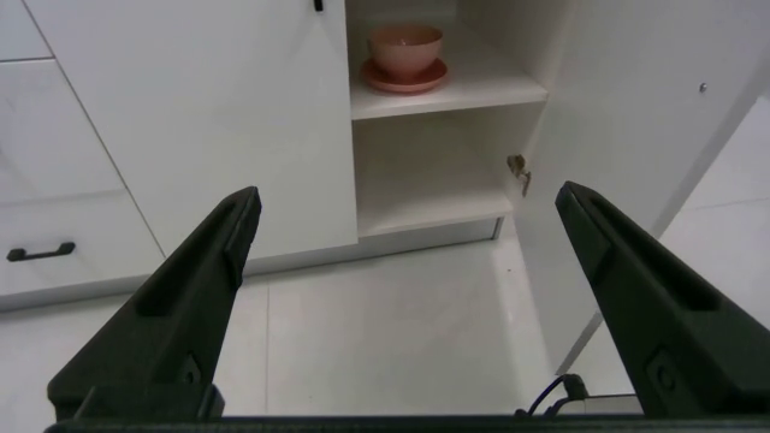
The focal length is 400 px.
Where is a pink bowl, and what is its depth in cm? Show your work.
Position in the image: (407, 59)
Edge pixels: (371, 51), (439, 51)
Size in the image = 439 - 371 = 68 px
True size ~ 12.2 cm
Depth = focal length * true size / size in the image = 400 * 12.2 / 68 = 71.8 cm
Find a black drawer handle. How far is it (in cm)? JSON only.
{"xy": [65, 251], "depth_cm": 69.0}
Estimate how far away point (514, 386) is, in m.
0.720
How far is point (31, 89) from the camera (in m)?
0.531
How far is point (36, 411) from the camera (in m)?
0.691
